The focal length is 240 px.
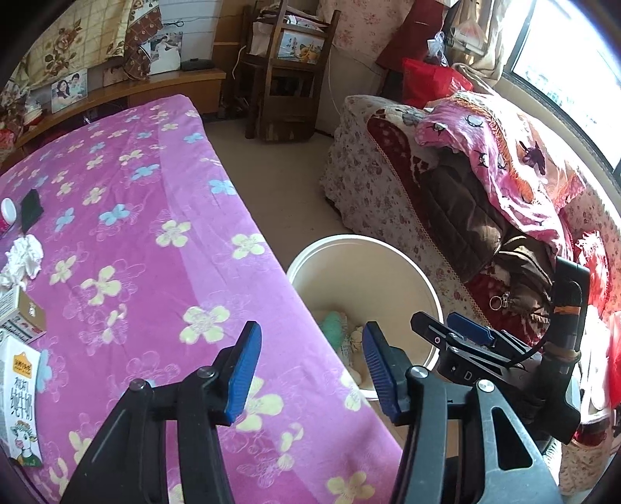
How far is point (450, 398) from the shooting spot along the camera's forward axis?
6.3 centimetres

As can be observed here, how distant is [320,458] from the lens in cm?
13.5

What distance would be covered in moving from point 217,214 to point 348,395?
22.4 cm

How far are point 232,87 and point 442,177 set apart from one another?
1.485 metres

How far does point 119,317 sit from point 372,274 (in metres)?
0.413

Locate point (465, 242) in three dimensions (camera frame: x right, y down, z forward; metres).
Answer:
(0.360, -0.056, 0.468)

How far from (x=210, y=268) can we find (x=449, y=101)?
69.9 cm

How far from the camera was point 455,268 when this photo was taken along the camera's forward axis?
1.663 ft

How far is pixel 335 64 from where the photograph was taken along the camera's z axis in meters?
1.061

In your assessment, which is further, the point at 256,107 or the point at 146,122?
the point at 256,107

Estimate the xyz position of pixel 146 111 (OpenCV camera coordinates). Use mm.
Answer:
(-405, -387, 392)

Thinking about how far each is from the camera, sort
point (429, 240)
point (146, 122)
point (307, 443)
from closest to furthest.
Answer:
point (307, 443) < point (146, 122) < point (429, 240)

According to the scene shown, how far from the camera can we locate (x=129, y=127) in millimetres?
333

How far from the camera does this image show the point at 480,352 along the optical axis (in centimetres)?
12.9

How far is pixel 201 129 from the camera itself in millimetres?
367

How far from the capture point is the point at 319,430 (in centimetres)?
14.9

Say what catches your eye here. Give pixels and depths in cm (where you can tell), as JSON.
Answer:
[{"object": "cream trash bucket", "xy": [392, 268], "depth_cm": 42.3}, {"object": "pink blanket", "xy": [505, 155]}, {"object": "small box", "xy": [23, 310]}, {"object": "milk carton", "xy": [19, 399]}, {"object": "pink flowered bed", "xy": [148, 240], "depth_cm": 20.4}, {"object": "wooden shelf", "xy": [287, 78], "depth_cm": 110.1}]

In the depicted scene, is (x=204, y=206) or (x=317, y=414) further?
(x=204, y=206)
